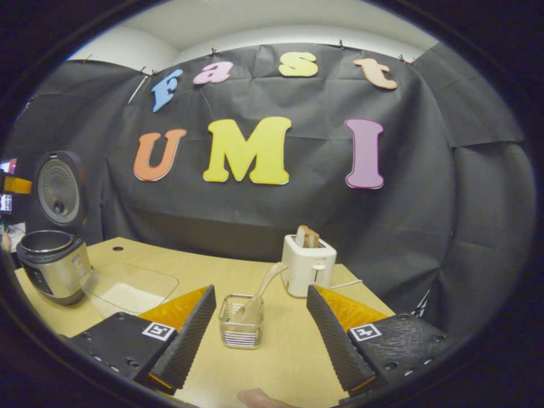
* **the wooden spoon at pixel [256, 297] observed depth (inches):** 11.4
* **range to pixel [175, 224] (inches):** 28.9
* **pixel [192, 109] distance to camera (inches):** 29.4
* **pixel [389, 234] z distance from camera (inches):** 24.6
* **pixel [336, 265] camera distance (inches):** 27.6
